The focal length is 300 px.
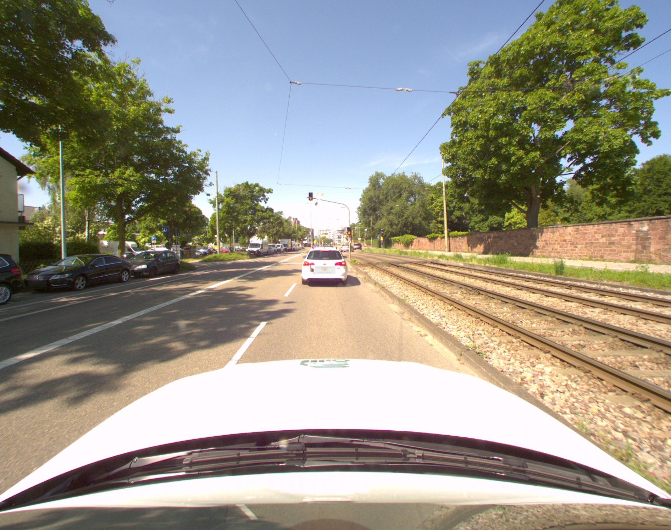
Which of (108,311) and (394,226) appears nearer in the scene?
(108,311)

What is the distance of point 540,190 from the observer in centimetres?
2379

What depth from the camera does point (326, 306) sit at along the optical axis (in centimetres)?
763

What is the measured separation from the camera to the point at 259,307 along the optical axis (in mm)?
7333

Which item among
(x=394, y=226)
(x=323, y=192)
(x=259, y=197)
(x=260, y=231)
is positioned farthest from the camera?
(x=394, y=226)

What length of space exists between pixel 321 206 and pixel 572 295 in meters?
23.0

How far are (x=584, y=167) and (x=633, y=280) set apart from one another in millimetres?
17857

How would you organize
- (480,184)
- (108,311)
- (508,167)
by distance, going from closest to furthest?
1. (108,311)
2. (508,167)
3. (480,184)

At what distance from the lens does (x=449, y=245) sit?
120 ft

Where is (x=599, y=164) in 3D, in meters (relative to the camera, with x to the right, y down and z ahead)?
(17.38, -6.63, 20.68)

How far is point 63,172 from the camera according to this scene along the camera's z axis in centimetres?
1410

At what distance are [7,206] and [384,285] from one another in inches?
905

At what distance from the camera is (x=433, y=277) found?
13584mm

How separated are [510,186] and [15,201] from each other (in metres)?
31.5

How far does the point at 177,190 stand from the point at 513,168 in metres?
21.7

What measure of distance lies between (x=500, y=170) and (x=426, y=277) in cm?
1144

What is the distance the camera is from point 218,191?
120 feet

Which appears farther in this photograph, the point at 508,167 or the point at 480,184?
the point at 480,184

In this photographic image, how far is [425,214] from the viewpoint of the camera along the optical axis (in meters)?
72.6

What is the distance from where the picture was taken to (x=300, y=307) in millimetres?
7391

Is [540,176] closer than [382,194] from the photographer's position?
Yes

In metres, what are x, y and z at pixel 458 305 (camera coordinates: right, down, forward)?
(2.89, 0.92, 7.47)

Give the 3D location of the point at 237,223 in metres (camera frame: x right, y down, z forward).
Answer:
(-13.00, -5.46, 39.51)
